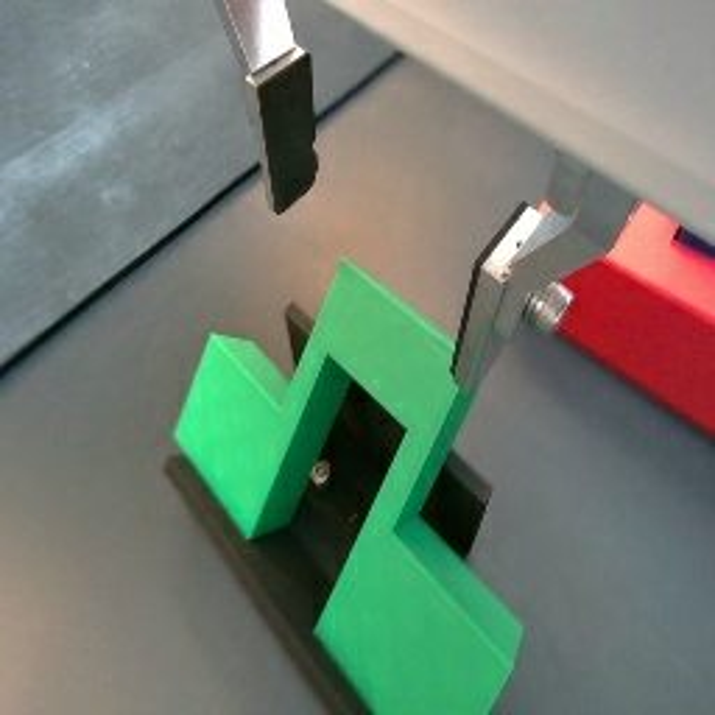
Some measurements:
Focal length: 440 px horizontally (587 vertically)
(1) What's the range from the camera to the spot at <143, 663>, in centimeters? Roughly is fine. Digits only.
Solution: 20
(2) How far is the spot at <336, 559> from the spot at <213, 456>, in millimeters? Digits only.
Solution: 69
